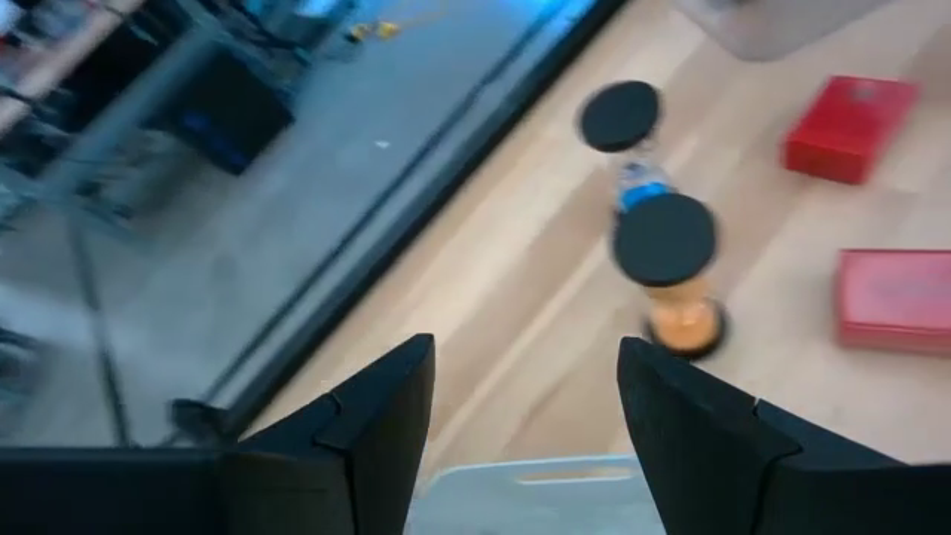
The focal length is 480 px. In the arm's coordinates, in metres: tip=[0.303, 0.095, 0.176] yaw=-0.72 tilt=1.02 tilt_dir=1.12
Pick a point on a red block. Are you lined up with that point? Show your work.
Red block: pixel (840, 135)
Where the gripper would land, going straight down: (618, 469)
Offset right in the picture ≈ 0.150 m
Offset up in the picture ≈ 0.174 m
Picture right, in the arm's axes = (cos(yaw), sin(yaw)) = (cos(-0.72), sin(-0.72)) = (0.752, -0.659)
Picture up, in the arm's axes = (-sin(yaw), cos(yaw)) = (0.659, 0.752)
Move = offset right × picture right + offset up × picture up = 0.150 × (0.752, -0.659) + 0.174 × (0.659, 0.752) = (0.227, 0.032) m
Goal = tip + move = (0.303, 0.095) + (0.227, 0.032) = (0.530, 0.127) m
Length of the move = √(0.227² + 0.032²) = 0.229 m
Lined up (within 0.02 m)? 0.229 ≥ 0.02, so no
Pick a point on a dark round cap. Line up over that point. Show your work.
Dark round cap: pixel (664, 232)
Where the gripper would land, going straight down: (618, 469)
Offset right in the picture ≈ 0.041 m
Offset up in the picture ≈ 0.089 m
Picture right, in the arm's axes = (cos(yaw), sin(yaw)) = (cos(-0.72), sin(-0.72)) = (0.752, -0.659)
Picture up, in the arm's axes = (-sin(yaw), cos(yaw)) = (0.659, 0.752)
Move = offset right × picture right + offset up × picture up = 0.041 × (0.752, -0.659) + 0.089 × (0.659, 0.752) = (0.089, 0.040) m
Goal = tip + move = (0.303, 0.095) + (0.089, 0.040) = (0.392, 0.135) m
Length of the move = √(0.089² + 0.040²) = 0.098 m
Lined up already (within 0.02 m)? 0.098 ≥ 0.02, so no
